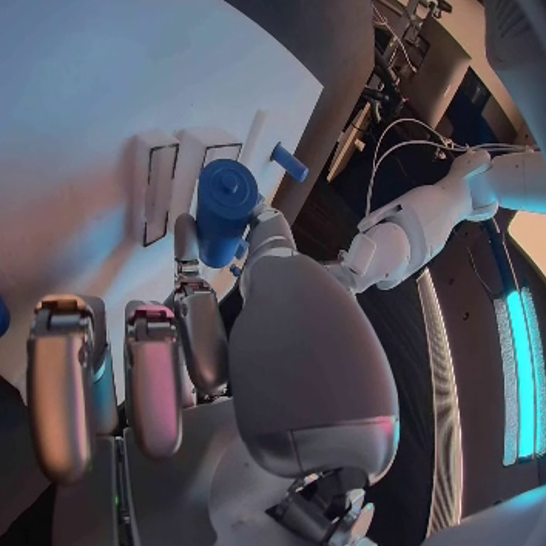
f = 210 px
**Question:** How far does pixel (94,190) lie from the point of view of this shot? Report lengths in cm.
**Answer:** Approximately 6.9 cm

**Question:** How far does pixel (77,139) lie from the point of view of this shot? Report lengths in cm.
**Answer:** Approximately 5.0 cm

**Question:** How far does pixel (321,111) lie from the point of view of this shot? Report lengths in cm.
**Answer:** Approximately 31.9 cm

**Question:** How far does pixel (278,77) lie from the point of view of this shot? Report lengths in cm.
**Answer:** Approximately 15.0 cm

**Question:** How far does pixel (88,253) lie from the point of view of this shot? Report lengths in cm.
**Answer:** Approximately 8.2 cm

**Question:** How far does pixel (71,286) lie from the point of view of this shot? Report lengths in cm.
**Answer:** Approximately 7.9 cm

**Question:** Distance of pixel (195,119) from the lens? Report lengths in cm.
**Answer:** Approximately 10.4 cm

